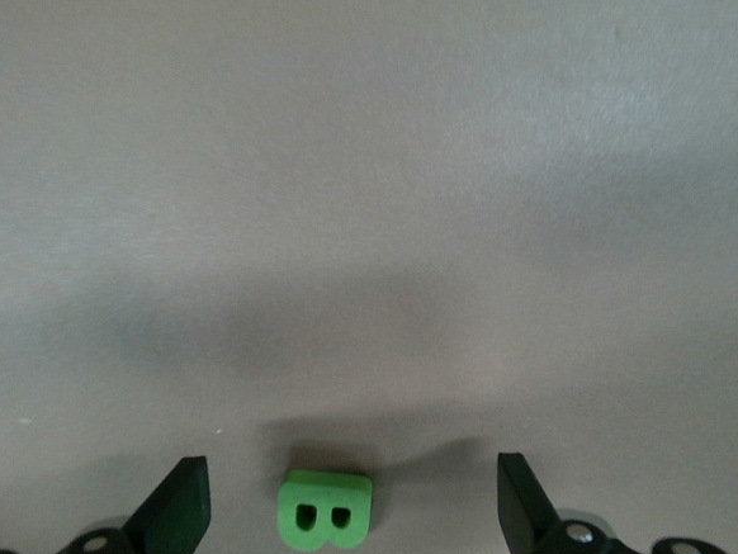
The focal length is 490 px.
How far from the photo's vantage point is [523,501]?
0.12 metres

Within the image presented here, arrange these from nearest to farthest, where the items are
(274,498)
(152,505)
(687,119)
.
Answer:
(152,505) → (687,119) → (274,498)

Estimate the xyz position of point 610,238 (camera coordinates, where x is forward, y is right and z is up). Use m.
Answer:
(0.154, 0.077, 0.012)

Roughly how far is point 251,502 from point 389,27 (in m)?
0.17

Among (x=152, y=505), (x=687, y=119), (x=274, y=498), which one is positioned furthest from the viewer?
(x=274, y=498)

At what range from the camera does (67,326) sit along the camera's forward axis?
17.1 cm

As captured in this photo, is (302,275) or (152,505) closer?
(152,505)

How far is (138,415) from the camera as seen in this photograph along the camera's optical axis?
172 millimetres

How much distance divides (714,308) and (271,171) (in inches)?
5.89

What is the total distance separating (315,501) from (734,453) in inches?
5.57

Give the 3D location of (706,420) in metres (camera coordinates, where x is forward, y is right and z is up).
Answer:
(0.157, 0.113, -0.048)

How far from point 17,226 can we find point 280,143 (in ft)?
0.31

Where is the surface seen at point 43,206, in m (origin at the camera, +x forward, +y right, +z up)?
(0.167, -0.109, 0.024)

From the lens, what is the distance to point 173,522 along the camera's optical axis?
124 mm

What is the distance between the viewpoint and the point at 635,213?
5.99 inches

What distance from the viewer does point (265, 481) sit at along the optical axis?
171 mm

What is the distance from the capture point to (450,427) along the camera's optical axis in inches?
6.47

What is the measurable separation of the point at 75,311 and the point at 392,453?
0.12m

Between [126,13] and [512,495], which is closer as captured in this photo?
[512,495]

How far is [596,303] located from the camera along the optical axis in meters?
0.16

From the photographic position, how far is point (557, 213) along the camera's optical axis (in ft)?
0.51

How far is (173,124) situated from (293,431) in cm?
10.9
